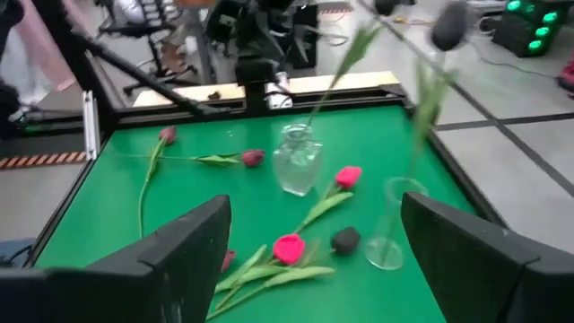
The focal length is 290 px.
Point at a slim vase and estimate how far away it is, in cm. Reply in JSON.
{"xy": [298, 152], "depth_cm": 46.5}
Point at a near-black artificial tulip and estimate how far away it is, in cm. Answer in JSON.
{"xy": [451, 26], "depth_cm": 27.0}
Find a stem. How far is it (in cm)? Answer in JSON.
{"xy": [257, 291], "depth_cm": 40.2}
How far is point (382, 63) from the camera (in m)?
2.714
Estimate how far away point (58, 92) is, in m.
2.600
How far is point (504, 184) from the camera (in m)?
1.572
